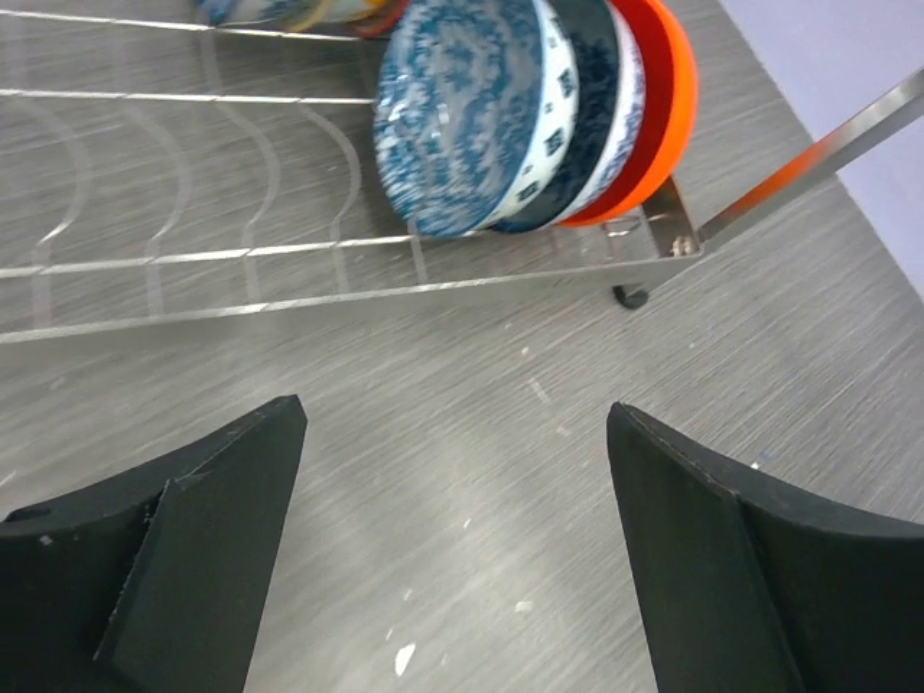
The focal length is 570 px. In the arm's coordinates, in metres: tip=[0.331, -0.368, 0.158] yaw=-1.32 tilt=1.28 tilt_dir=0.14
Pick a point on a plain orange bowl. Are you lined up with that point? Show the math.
Plain orange bowl: pixel (672, 80)
Going straight down, the gripper lands at: (354, 485)
Error right in the picture ≈ 0.096 m
Error up in the picture ≈ 0.155 m
Picture right, in the arm's axes = (cos(yaw), sin(yaw)) = (cos(-1.32), sin(-1.32)) = (0.248, -0.969)
Picture up, in the arm's axes = (-sin(yaw), cos(yaw)) = (0.969, 0.248)
Move = error right × picture right + error up × picture up = 0.096 × (0.248, -0.969) + 0.155 × (0.969, 0.248) = (0.174, -0.055) m
New position = tip + move = (0.331, -0.368) + (0.174, -0.055) = (0.505, -0.423) m
Length of the move = √(0.174² + (-0.055)²) = 0.182 m
Lined up (within 0.02 m)? 0.182 ≥ 0.02, so no
